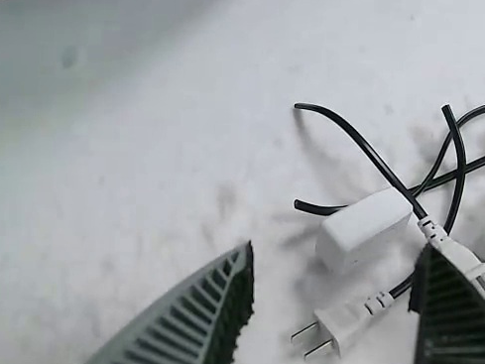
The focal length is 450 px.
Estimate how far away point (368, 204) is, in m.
0.204
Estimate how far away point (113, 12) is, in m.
0.328
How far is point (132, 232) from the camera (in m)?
0.238
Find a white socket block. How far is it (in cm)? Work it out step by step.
Position in the image: (356, 234)
Edge pixels: (317, 254), (410, 206)
Apparent size = sqrt((410 - 317)^2 + (254 - 206)^2) = 105 px
True size ≈ 4.8 cm
Depth = focal length * true size / apparent size = 450 * 4.8 / 105 = 20.6 cm
